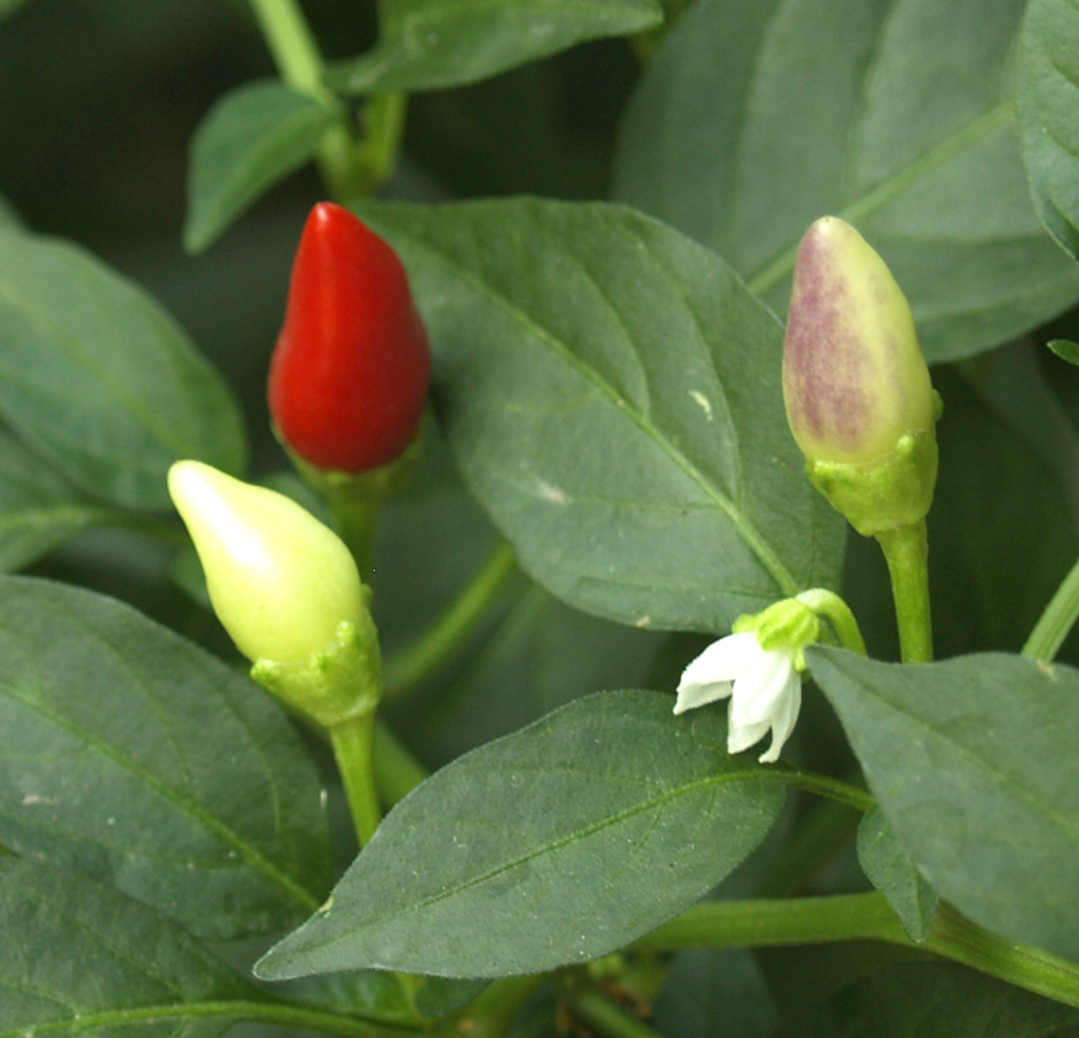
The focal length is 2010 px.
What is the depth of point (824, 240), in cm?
15.3
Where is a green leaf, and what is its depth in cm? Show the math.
Location: (545, 845)
Edge pixels: (258, 967), (755, 765)
Size in pixels = sqrt((755 - 258)**2 + (967 - 765)**2) = 536 px
True size ~ 4.0 cm
Depth = focal length * true size / size in pixels = 2010 * 4.0 / 536 = 15.0 cm
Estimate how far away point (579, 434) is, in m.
0.181
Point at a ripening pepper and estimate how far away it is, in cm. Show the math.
Location: (859, 383)
Edge pixels: (824, 219), (886, 529)
Size in pixels = sqrt((886 - 824)**2 + (529 - 219)**2) = 316 px
True size ~ 2.4 cm
Depth = focal length * true size / size in pixels = 2010 * 2.4 / 316 = 15.3 cm
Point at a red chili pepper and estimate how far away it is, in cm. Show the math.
Location: (348, 348)
Edge pixels: (345, 210), (354, 472)
Size in pixels = sqrt((354 - 345)**2 + (472 - 210)**2) = 262 px
True size ~ 2.4 cm
Depth = focal length * true size / size in pixels = 2010 * 2.4 / 262 = 18.4 cm
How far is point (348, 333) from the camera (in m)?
0.182
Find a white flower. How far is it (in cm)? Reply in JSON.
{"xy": [746, 690], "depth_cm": 15.5}
